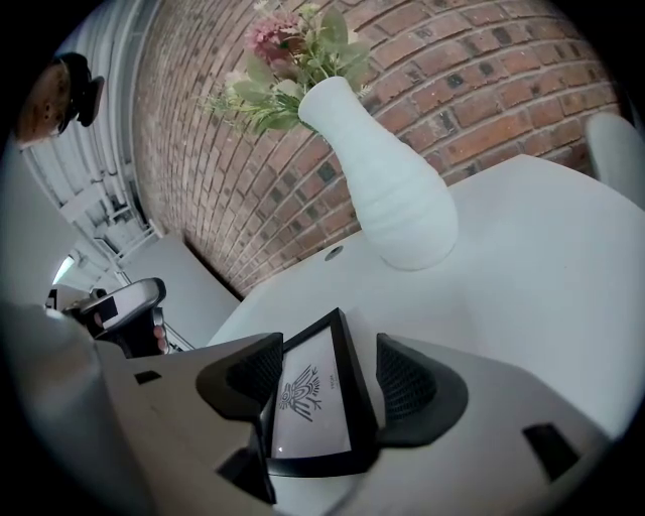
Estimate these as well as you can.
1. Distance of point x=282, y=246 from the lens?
610 millimeters
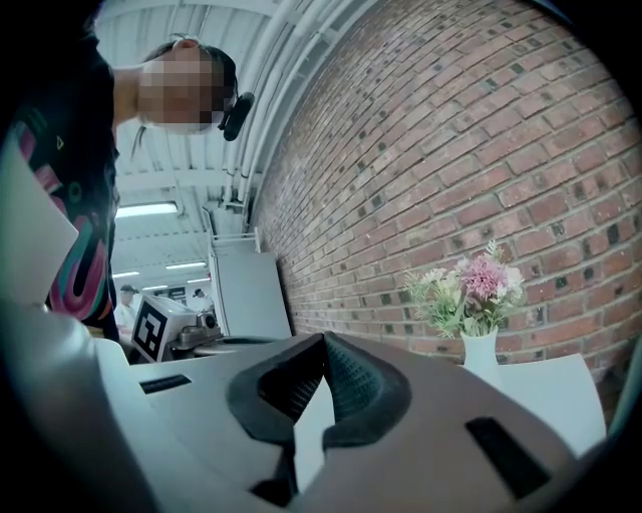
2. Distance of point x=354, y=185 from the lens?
626 millimeters
